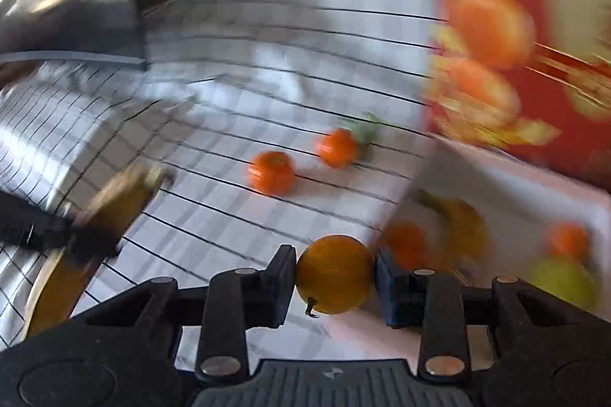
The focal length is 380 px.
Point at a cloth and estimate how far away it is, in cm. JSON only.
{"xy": [256, 65], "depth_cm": 49.9}
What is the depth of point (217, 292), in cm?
8.4
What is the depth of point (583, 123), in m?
0.29
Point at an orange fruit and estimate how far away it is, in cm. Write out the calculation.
Position in the image: (270, 171)
Opposite edges: (247, 173), (293, 173)
Apparent size = 293 - 247 = 46 px
Actual size: about 4.9 cm
Distance from the camera = focal length * actual size / apparent size = 380 * 4.9 / 46 = 40.5 cm
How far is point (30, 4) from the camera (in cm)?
50.0
